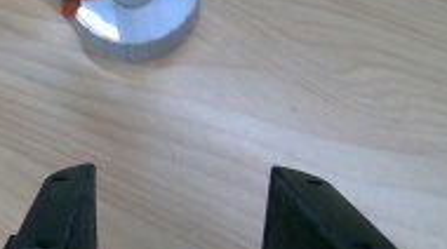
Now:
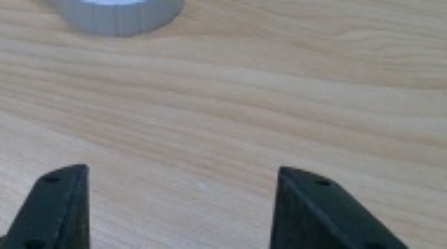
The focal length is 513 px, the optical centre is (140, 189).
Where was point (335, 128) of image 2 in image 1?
hidden
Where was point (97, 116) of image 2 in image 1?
[106, 167]
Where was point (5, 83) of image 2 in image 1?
[24, 120]
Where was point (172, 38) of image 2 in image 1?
[182, 69]
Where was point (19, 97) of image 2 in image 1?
[38, 139]
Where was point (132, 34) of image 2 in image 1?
[144, 61]
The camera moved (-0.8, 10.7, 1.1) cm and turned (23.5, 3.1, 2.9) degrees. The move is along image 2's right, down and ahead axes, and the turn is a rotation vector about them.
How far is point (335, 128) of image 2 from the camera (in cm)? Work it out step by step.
Same point in image 1: hidden, so can't triangulate
Depth by eye ≈ 18.5 cm
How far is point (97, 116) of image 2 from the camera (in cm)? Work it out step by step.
Same point in image 1: (106, 167)
Lens distortion: small
With the camera's turn undone = (106, 167) rotated by (-23.5, -3.1, -2.9) degrees = (79, 390)
Disparity in y = 390 - 116 = 274 px
Pixels from centre = 390 - 189 = 201 px
Depth = (focal length · move down - pixels from centre · move ahead) / disparity = (513 · 10.7 - 201 · 1.1) / 274 = (5489.1 - 221.1) / 274 = 5268 / 274 = 19.2 cm
